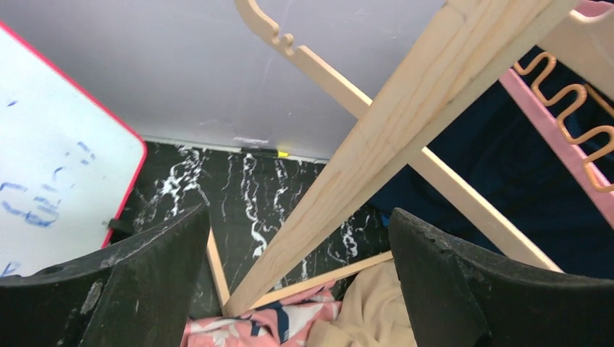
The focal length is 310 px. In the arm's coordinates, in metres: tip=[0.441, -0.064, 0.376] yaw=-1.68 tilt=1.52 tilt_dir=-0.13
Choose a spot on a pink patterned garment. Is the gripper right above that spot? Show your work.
Pink patterned garment: at (276, 324)
Going straight down, the gripper lands at: (218, 326)
Offset right in the picture ~ 0.081 m
Offset up in the picture ~ 0.015 m
Picture right, in the arm's axes = (cos(yaw), sin(yaw)) = (cos(-1.68), sin(-1.68)) = (-0.109, -0.994)
Picture up, in the arm's axes = (-sin(yaw), cos(yaw)) = (0.994, -0.109)
Move = offset right * picture right + offset up * picture up = 0.081 * (-0.109, -0.994) + 0.015 * (0.994, -0.109) = (0.006, -0.082) m
New position = tip + move = (0.441, -0.064) + (0.006, -0.082) = (0.447, -0.146) m
Length of the move = sqrt(0.006**2 + (-0.082)**2) = 0.082 m
Lined up (within 0.02 m)? 0.082 >= 0.02, so no
